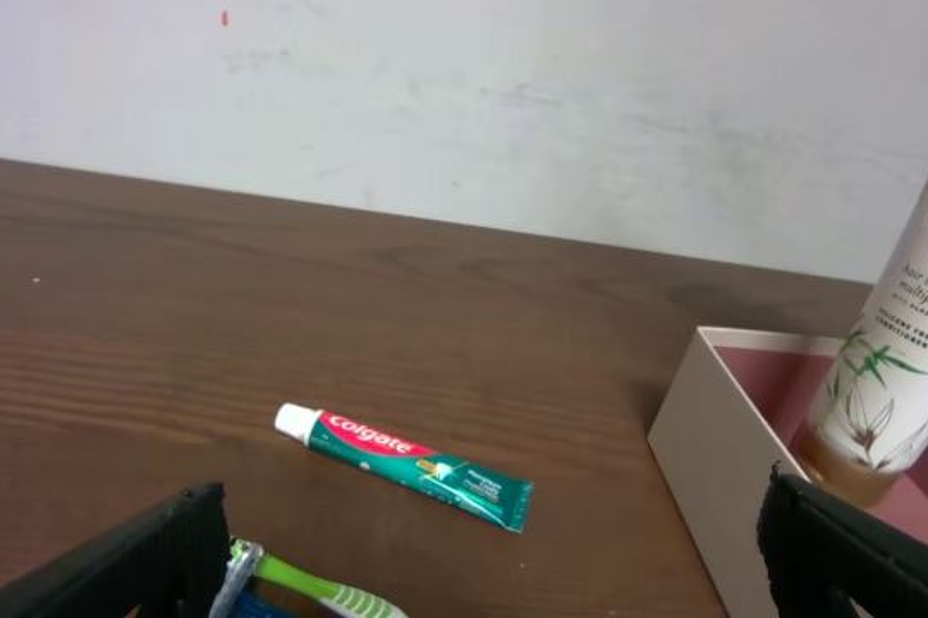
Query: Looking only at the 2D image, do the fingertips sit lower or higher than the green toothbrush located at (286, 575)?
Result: higher
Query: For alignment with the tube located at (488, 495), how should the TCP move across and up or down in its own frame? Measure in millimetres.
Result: right by 3, down by 147
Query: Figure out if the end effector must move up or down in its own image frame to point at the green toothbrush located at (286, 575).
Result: down
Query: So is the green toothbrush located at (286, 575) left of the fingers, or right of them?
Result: left
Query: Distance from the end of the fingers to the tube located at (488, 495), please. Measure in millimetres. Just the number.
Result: 211
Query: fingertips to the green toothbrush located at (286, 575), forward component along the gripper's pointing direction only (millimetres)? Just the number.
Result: 95
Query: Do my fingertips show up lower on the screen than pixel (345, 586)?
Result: no
